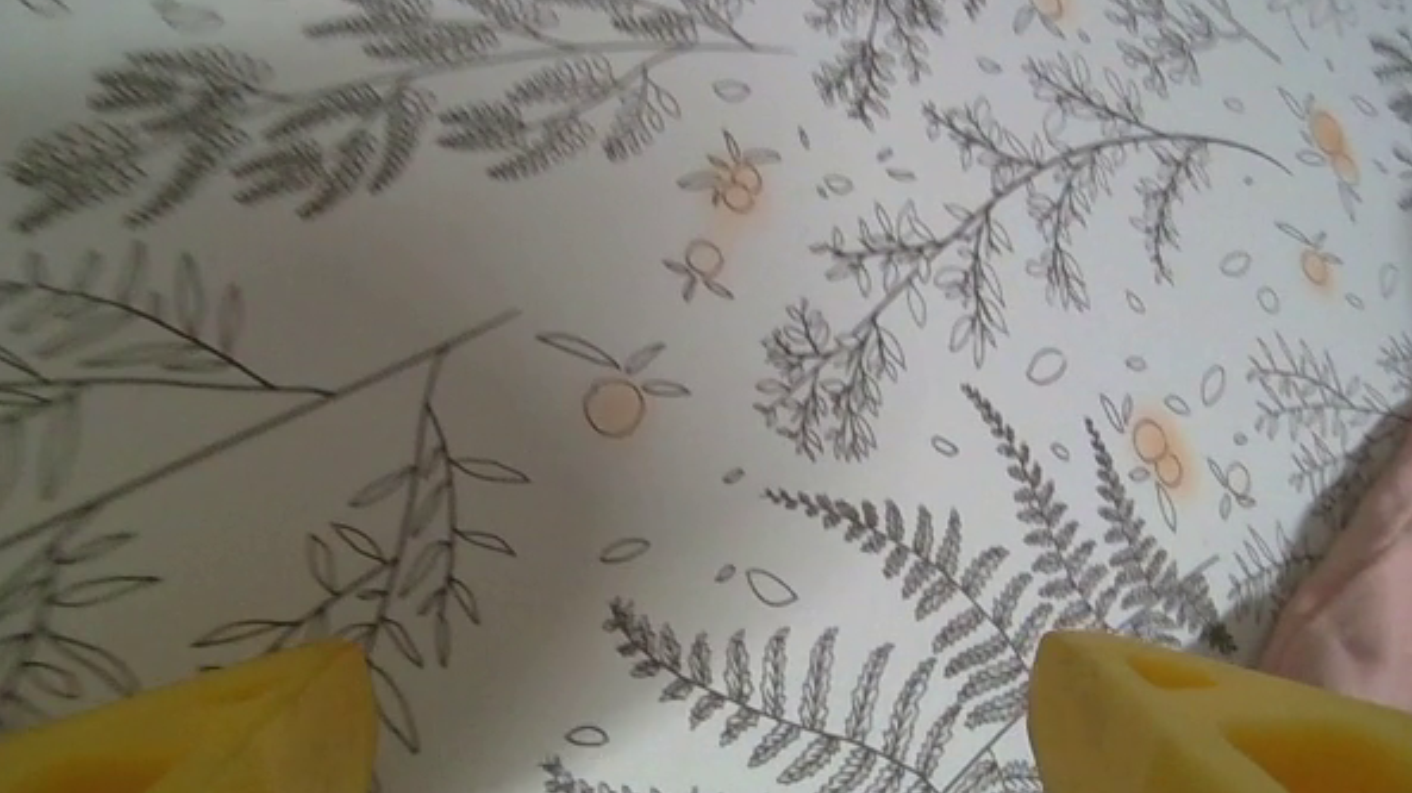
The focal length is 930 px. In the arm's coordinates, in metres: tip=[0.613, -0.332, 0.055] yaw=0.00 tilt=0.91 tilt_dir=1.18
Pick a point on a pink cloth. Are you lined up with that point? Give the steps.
Pink cloth: pixel (1356, 634)
Going straight down, the gripper lands at: (610, 682)
Offset right in the image ~ 0.146 m
Offset up in the image ~ 0.007 m
Image right, in the arm's axes = (cos(yaw), sin(yaw)) = (cos(0.00), sin(0.00)) = (1.000, 0.000)
Image up, in the arm's axes = (-sin(yaw), cos(yaw)) = (0.000, 1.000)
Move = offset right * image right + offset up * image up = 0.146 * (1.000, 0.000) + 0.007 * (0.000, 1.000) = (0.146, 0.007) m
New position = tip + move = (0.613, -0.332) + (0.146, 0.007) = (0.759, -0.325) m
Length of the move = sqrt(0.146**2 + 0.007**2) = 0.146 m
Lined up (within 0.02 m)? 0.146 >= 0.02, so no
